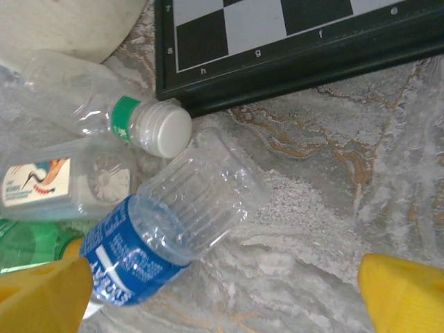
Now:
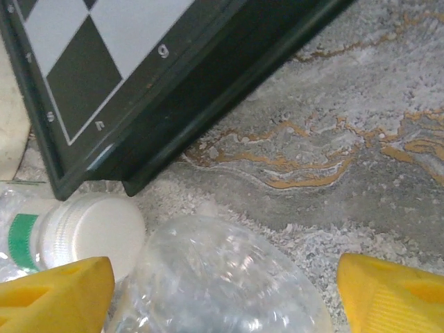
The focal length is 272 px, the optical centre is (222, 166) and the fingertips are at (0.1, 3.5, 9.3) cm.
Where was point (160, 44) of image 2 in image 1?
[257, 49]
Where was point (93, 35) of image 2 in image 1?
[220, 21]
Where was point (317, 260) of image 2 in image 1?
[278, 191]
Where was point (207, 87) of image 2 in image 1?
[266, 81]
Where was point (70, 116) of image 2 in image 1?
[184, 57]
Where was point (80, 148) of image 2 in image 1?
[183, 77]
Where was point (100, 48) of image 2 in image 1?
[221, 30]
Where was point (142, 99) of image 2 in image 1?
[236, 71]
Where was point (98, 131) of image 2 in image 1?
[200, 74]
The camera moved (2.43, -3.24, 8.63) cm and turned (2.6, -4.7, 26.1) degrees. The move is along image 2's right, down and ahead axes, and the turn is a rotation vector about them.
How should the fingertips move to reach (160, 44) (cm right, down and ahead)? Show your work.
Match in image 1: (257, 49)
Lens distortion: small
With the camera's turn undone = (257, 49) rotated by (-2.6, 4.7, -26.1) degrees = (226, 54)
Disparity in x = 226 − 160 = 66 px
Pixels from centre = 226 − 222 = 4 px
Depth = (focal length × move right − pixels from centre × move ahead) / disparity = (272 × 2.43 − 4 × 8.63) / 66 = (660.96 − 34.52) / 66 = 626.44 / 66 = 9.5 cm
Right of the camera = (x − centre x) × depth / focal length = (160 − 222) × 9.5 / 272 = -2.2 cm
Down from the camera = (y − centre y) × depth / focal length = (44 − 166) × 9.5 / 272 = -4.3 cm
Offset = (right, down, depth) − fingertips = (-2.2, -4.3, 9.5) − (0.1, 3.5, 9.3) = (-2.3, -7.8, 0.2) cm
If I closed now, would that point be between the fingertips? no
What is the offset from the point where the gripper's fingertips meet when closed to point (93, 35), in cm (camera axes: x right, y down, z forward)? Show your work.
Match in image 1: (220, 21)
Lens distortion: small
With the camera's turn undone = (220, 21) rotated by (-2.6, 4.7, -26.1) degrees = (182, 47)
Disparity in x = 182 − 93 = 89 px
Pixels from centre = 182 − 222 = -40 px
Depth = (focal length × move right − pixels from centre × move ahead) / disparity = (272 × 2.43 − (-40) × 8.63) / 89 = (660.96 − (-345.2)) / 89 = 1006.16 / 89 = 11.3 cm
Right of the camera ≈ -5.5 cm
Down from the camera ≈ -5.5 cm
Offset = (right, down, depth) − fingertips = (-5.5, -5.5, 11.3) − (0.1, 3.5, 9.3) = (-5.6, -9.0, 2.0) cm
If I closed now, would that point be between the fingertips? no
